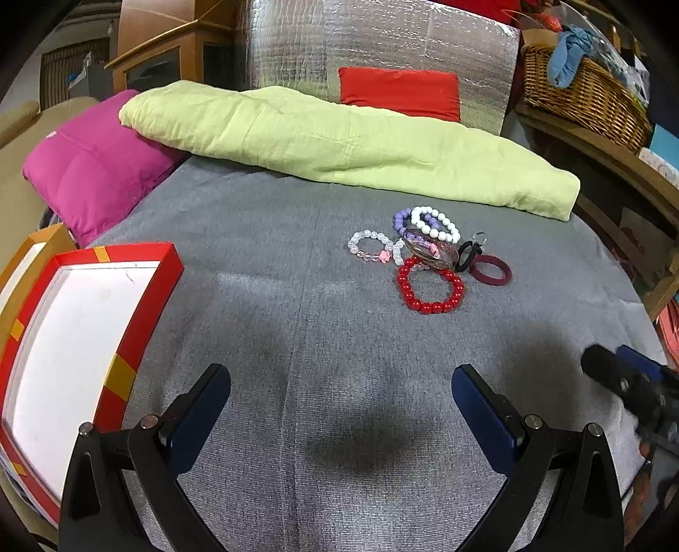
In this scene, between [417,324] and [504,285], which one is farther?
[504,285]

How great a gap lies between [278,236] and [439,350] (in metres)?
0.194

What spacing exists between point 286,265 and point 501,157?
42.7cm

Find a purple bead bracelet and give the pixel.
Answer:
[401,221]

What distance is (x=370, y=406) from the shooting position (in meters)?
0.148

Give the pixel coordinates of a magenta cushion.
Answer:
(93, 170)

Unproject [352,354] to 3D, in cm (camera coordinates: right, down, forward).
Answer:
(0.9, 4.3, 17.5)

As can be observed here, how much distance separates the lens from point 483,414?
7.6 cm

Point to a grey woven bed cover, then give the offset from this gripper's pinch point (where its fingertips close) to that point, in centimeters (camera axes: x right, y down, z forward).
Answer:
[323,323], offset (-1.2, -1.1, 6.3)

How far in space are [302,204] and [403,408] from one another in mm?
265

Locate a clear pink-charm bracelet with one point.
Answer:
[371, 247]

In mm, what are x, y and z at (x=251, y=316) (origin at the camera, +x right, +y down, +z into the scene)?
(-68, 19, 193)

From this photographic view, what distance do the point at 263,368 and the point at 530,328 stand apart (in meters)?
0.228

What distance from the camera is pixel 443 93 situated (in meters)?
0.624

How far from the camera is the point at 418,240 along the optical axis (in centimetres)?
26.5

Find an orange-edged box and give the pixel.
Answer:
[38, 244]

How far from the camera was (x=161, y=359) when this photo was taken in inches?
6.12

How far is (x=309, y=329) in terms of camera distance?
0.619 ft

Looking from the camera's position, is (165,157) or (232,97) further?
(165,157)

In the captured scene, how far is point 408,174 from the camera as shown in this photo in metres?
0.360

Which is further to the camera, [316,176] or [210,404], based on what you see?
[316,176]

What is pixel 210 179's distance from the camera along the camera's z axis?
365 mm

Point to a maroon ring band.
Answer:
(490, 274)
